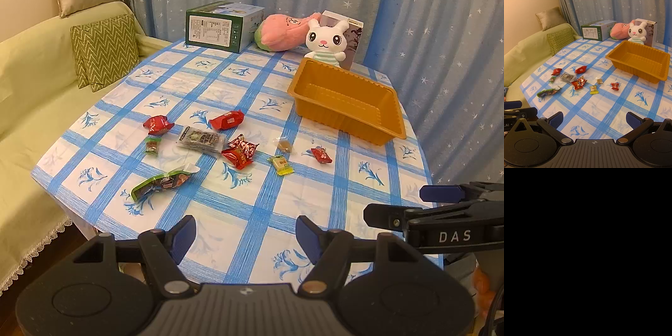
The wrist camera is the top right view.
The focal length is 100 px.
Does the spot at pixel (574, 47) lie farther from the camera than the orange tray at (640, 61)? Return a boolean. true
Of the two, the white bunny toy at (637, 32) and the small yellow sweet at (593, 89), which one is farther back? white bunny toy
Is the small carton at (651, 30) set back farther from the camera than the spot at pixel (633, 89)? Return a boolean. true
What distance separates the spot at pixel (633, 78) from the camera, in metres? 0.383
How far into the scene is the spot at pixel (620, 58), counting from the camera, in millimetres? 478
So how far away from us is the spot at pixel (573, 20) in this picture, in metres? 1.383
